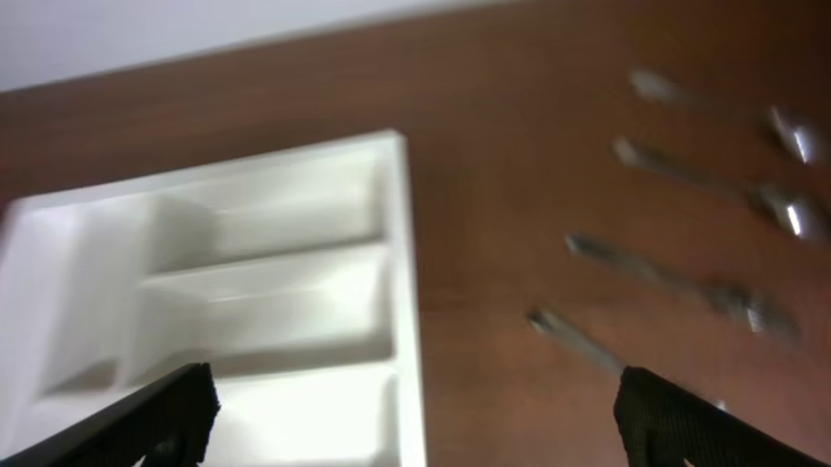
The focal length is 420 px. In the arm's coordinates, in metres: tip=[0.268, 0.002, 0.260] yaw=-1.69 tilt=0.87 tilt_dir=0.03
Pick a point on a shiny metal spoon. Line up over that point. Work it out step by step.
Shiny metal spoon: at (740, 304)
Where the gripper would land: (470, 414)
Gap right in the image ≈ 0.218 m
Gap up in the image ≈ 0.081 m
Image right, in the arm's axes = (cos(yaw), sin(yaw)) = (cos(-1.69), sin(-1.69)) = (-0.119, -0.993)
Image up, in the arm's axes = (-sin(yaw), cos(yaw)) = (0.993, -0.119)
Move = gap right × image right + gap up × image up = 0.218 × (-0.119, -0.993) + 0.081 × (0.993, -0.119) = (0.054, -0.226) m
Goal = tip + move = (0.268, 0.002) + (0.054, -0.226) = (0.322, -0.224) m
Length of the move = √(0.054² + (-0.226)²) = 0.232 m
Lined up before moving (within 0.02 m)? 0.232 ≥ 0.02, so no
